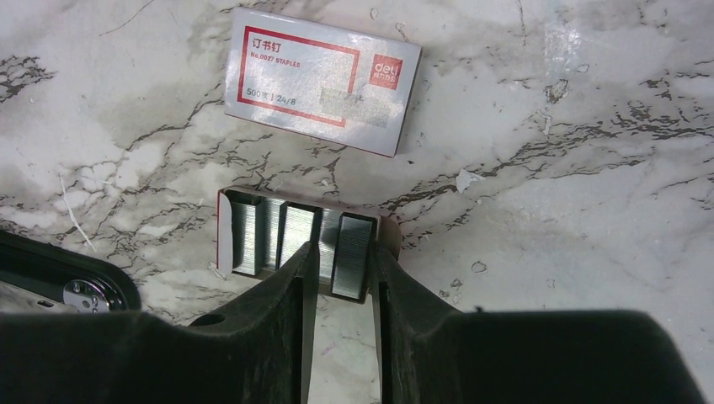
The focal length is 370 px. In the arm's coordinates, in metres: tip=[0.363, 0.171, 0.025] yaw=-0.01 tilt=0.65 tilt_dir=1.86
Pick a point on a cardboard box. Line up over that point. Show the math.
Cardboard box: pixel (321, 77)
Where the gripper would land: (346, 250)
Gap right in the picture ≈ -0.007 m
Gap up in the picture ≈ 0.067 m
Picture right, in the arm's axes = (cos(yaw), sin(yaw)) = (cos(-0.01), sin(-0.01)) = (1.000, -0.010)
Picture up, in the arm's axes = (-sin(yaw), cos(yaw)) = (0.010, 1.000)
Move = gap right × picture right + gap up × picture up = -0.007 × (1.000, -0.010) + 0.067 × (0.010, 1.000) = (-0.006, 0.067) m
Goal = tip + move = (0.363, 0.171) + (-0.006, 0.067) = (0.357, 0.238) m
Distance to move = √((-0.006)² + 0.067²) = 0.067 m
Lined up already (within 0.02 m)? 0.067 ≥ 0.02, so no
